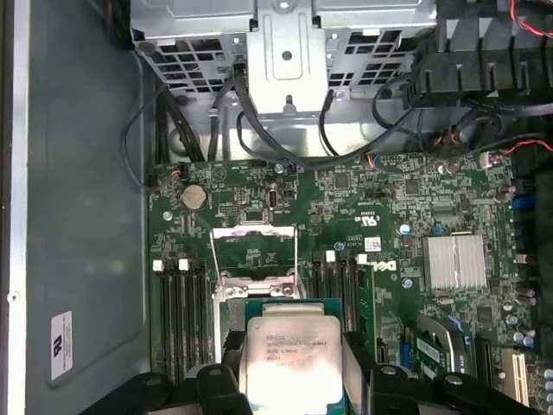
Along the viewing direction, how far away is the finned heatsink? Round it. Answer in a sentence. The distance between the camera and the finned heatsink comes out to 11in.
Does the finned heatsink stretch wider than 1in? Yes
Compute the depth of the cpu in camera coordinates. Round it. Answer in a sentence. From the viewpoint of this photo, the cpu is 6in away.
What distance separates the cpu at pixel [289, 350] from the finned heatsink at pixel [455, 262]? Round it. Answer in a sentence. Between the cpu and the finned heatsink, the distance is 7in.
